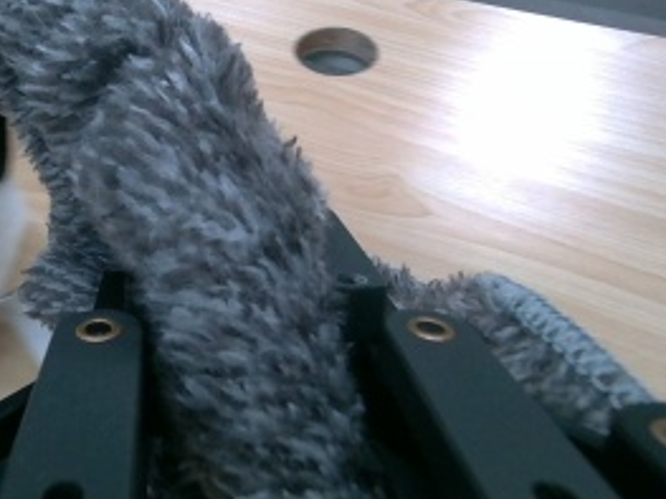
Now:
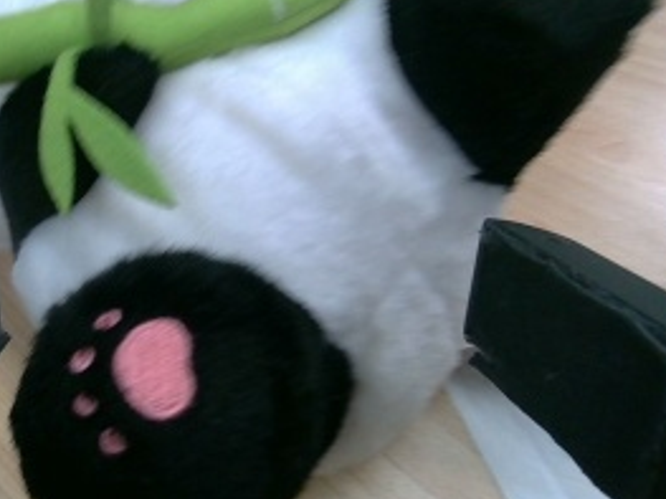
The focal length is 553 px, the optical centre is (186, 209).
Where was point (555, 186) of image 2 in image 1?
hidden
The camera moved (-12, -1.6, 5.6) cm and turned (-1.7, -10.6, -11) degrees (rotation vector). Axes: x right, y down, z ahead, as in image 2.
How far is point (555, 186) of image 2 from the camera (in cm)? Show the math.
Match in image 1: hidden, so can't triangulate
Estimated depth ≈ 22.6 cm
